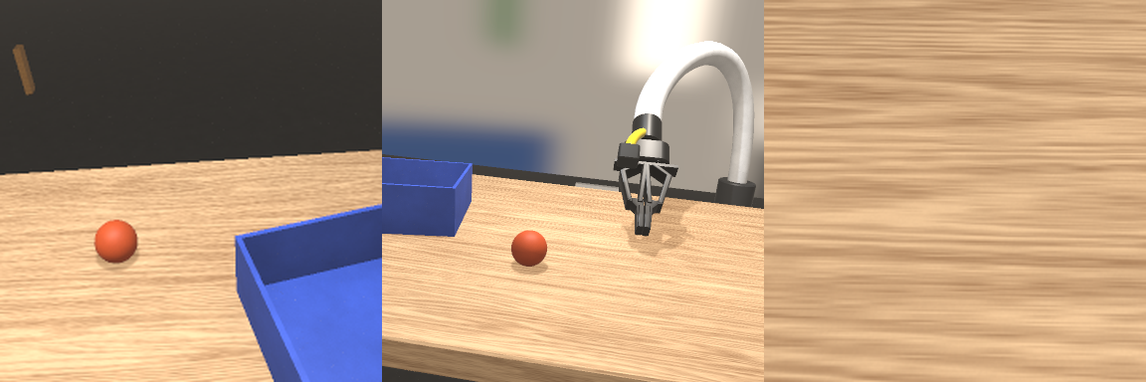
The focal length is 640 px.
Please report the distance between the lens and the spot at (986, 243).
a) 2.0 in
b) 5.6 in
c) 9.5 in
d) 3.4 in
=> b) 5.6 in
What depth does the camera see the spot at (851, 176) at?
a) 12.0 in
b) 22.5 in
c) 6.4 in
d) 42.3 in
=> c) 6.4 in
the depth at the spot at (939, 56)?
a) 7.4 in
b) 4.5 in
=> a) 7.4 in
